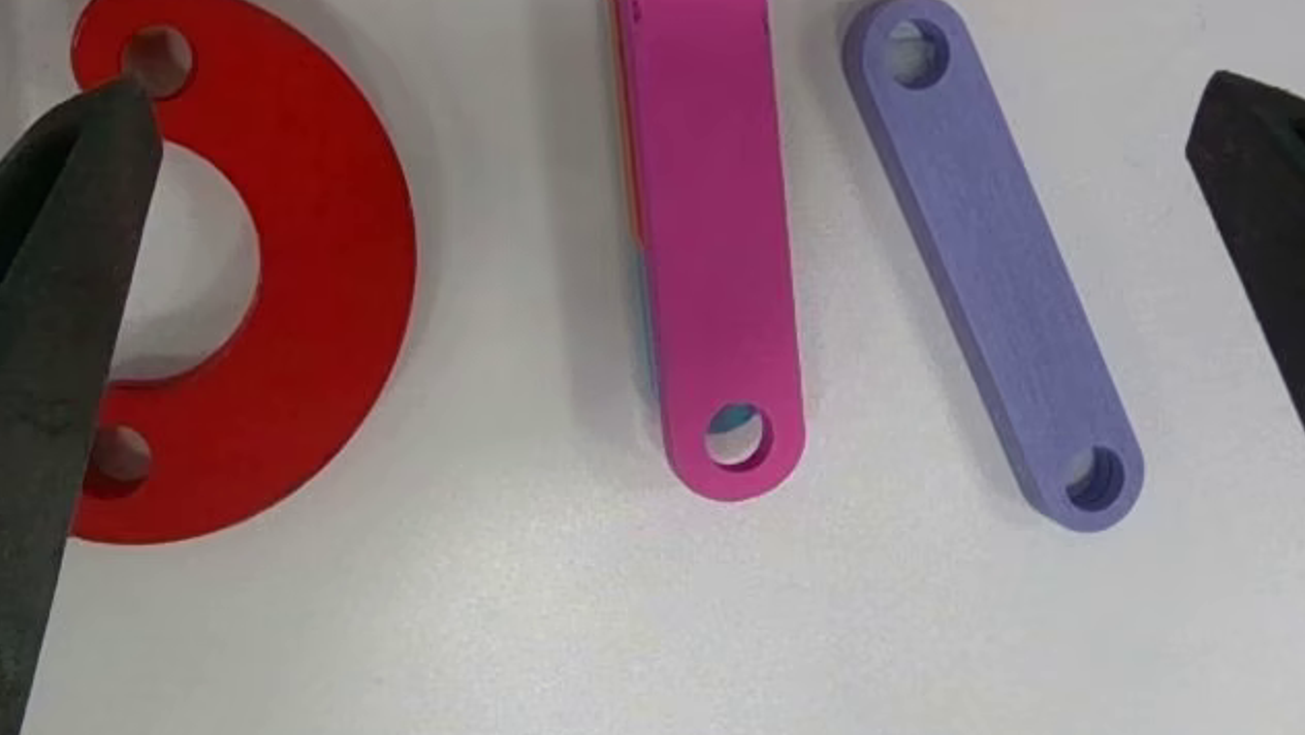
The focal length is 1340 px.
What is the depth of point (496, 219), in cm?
18.5
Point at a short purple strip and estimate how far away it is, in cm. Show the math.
Location: (990, 259)
Opposite edges: (936, 287), (1054, 237)
Size in the image = √((1054 - 936)² + (287 - 237)²) = 128 px
Actual size ≈ 2.0 cm
Depth = focal length × actual size / size in the image = 1340 × 2.0 / 128 = 20.9 cm
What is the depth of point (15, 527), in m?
0.086
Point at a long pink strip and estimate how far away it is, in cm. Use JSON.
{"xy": [688, 1], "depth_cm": 18.2}
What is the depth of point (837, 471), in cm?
20.0
